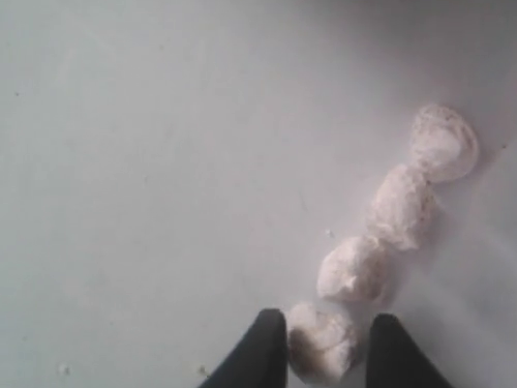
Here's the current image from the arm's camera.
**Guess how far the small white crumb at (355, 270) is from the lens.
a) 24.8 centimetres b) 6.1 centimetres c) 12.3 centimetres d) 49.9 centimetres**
c)

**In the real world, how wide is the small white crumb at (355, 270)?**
1.7 centimetres

